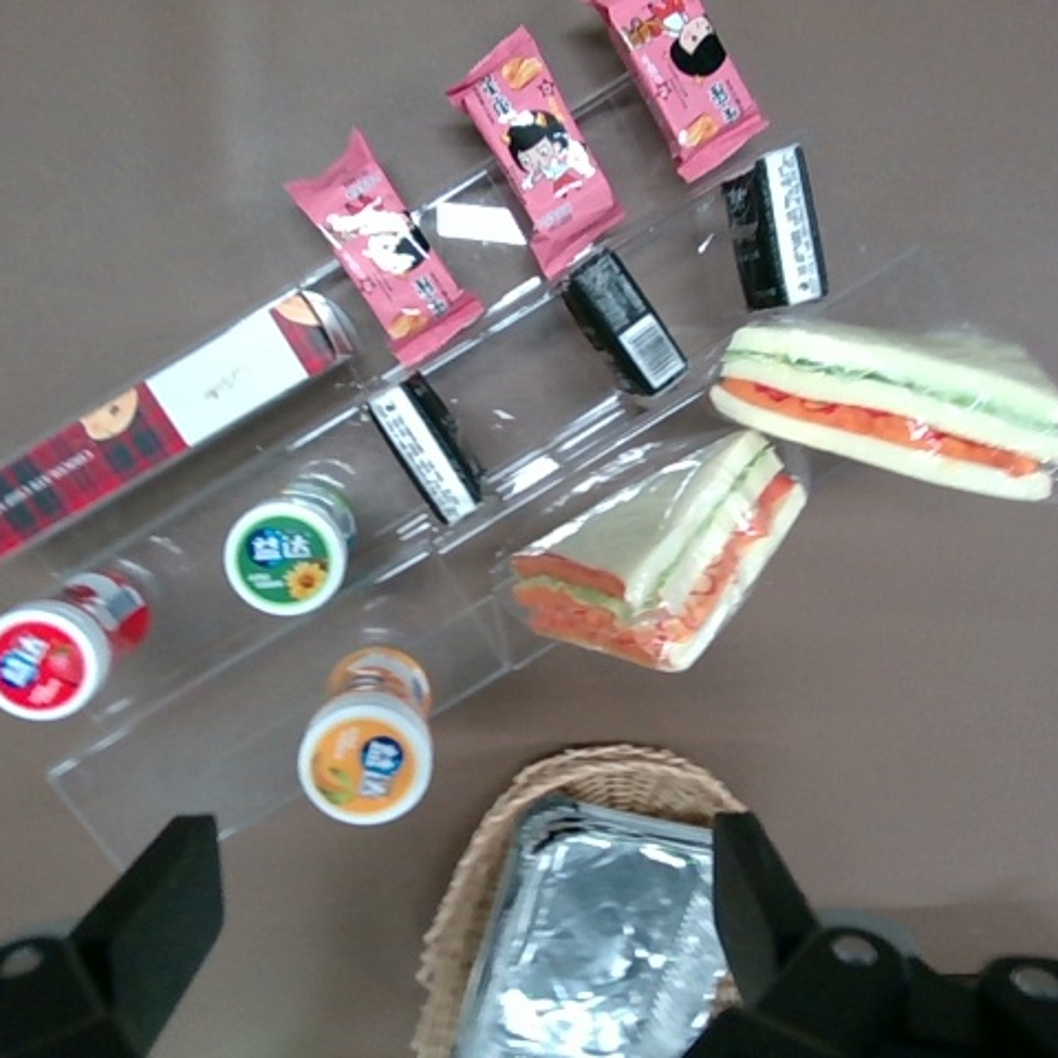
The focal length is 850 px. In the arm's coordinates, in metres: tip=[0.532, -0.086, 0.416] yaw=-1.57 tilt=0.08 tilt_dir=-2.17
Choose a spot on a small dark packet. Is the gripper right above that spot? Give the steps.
Small dark packet: pixel (609, 307)
Where the gripper would land: (475, 502)
Offset right in the picture ≈ 0.069 m
Offset up in the picture ≈ 0.115 m
Picture right, in the arm's axes = (cos(yaw), sin(yaw)) = (cos(-1.57), sin(-1.57)) = (0.001, -1.000)
Picture up, in the arm's axes = (-sin(yaw), cos(yaw)) = (1.000, 0.001)
Move = offset right × picture right + offset up × picture up = 0.069 × (0.001, -1.000) + 0.115 × (1.000, 0.001) = (0.115, -0.069) m
Goal = tip + move = (0.532, -0.086) + (0.115, -0.069) = (0.647, -0.155) m
Length of the move = √(0.115² + (-0.069)²) = 0.134 m
Lined up (within 0.02 m)? 0.134 ≥ 0.02, so no
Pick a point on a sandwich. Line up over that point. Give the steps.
Sandwich: pixel (638, 583)
Where the gripper would land: (475, 502)
Offset right in the picture ≈ 0.063 m
Offset up in the picture ≈ 0.002 m
Picture right, in the arm's axes = (cos(yaw), sin(yaw)) = (cos(-1.57), sin(-1.57)) = (0.001, -1.000)
Picture up, in the arm's axes = (-sin(yaw), cos(yaw)) = (1.000, 0.001)
Move = offset right × picture right + offset up × picture up = 0.063 × (0.001, -1.000) + 0.002 × (1.000, 0.001) = (0.002, -0.063) m
Goal = tip + move = (0.532, -0.086) + (0.002, -0.063) = (0.534, -0.149) m
Length of the move = √(0.002² + (-0.063)²) = 0.063 m
Lined up before the move (within 0.02 m)? 0.063 ≥ 0.02, so no
